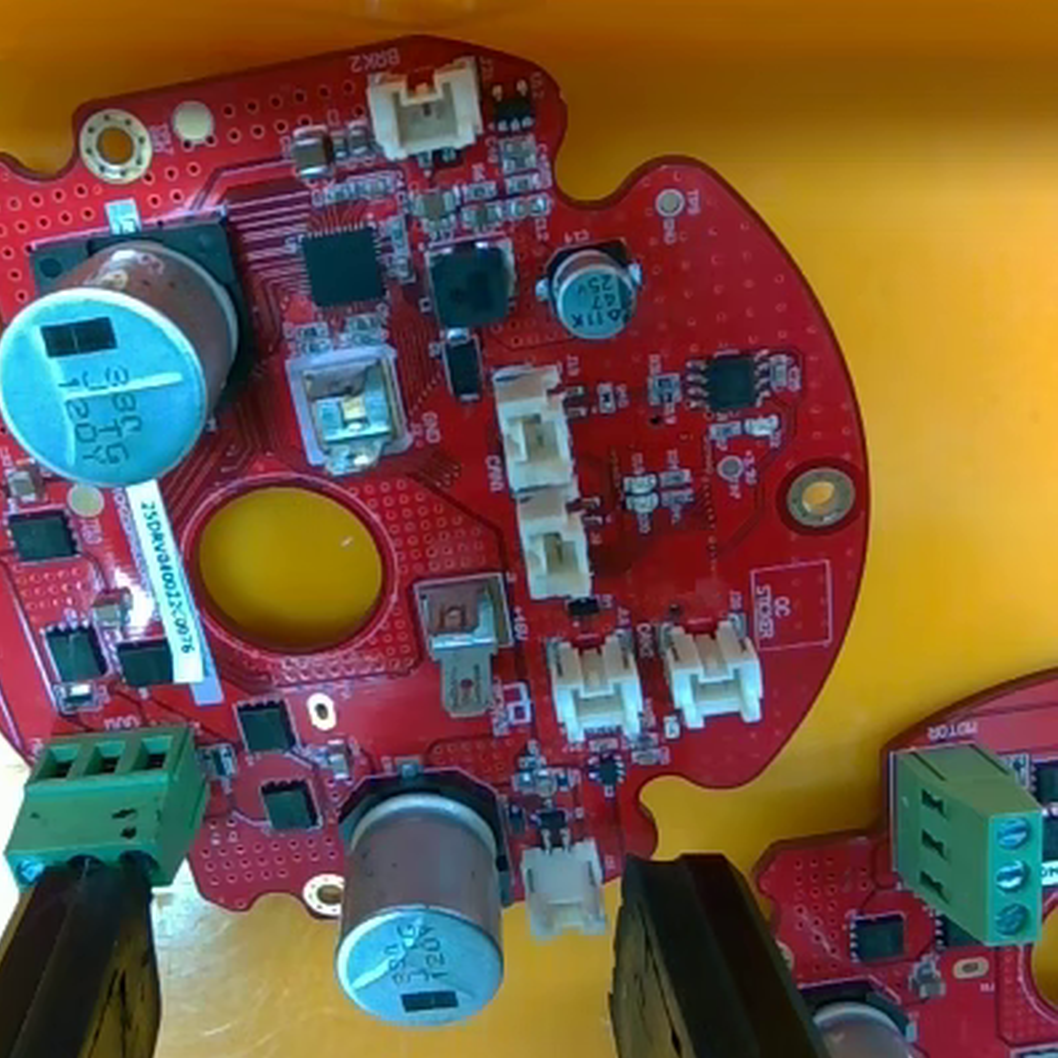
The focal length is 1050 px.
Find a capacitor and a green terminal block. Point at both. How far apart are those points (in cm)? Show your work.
Capacitor: at (422, 878), depth ≈ 10.3 cm
Green terminal block: at (105, 803), depth ≈ 10.3 cm
Offset across the image ≈ 3.2 cm
Depth offset = 10.3 − 10.3 = 0.0 cm
Distance = √(offset across the image² + depth offset²) = √(3.2² + 0.0²) = 3.2 cm
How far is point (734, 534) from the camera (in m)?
0.109
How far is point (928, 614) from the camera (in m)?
0.117
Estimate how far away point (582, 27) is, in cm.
9.6
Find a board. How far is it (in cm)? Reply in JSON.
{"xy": [582, 374], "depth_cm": 10.3}
